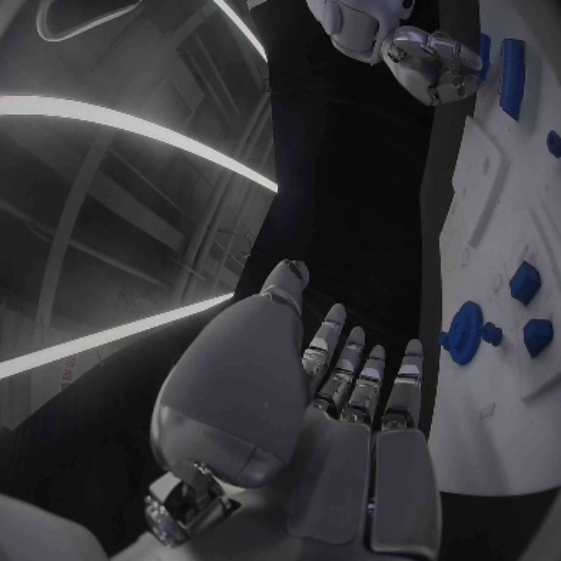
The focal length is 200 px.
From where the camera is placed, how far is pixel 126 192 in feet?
5.424

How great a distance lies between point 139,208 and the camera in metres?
1.856

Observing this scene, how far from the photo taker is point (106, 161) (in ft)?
4.376

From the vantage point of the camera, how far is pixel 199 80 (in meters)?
1.832

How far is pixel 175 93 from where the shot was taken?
166.0cm

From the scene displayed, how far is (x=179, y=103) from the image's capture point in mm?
1760
